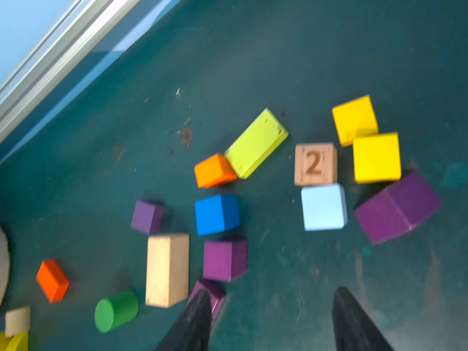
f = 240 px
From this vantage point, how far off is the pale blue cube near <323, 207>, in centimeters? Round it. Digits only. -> 18
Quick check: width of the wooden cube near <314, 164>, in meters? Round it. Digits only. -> 0.03
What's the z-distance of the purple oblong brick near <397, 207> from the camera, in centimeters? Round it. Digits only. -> 17
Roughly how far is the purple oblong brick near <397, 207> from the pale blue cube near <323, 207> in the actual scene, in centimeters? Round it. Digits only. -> 5
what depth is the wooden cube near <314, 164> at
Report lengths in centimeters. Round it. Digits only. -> 19
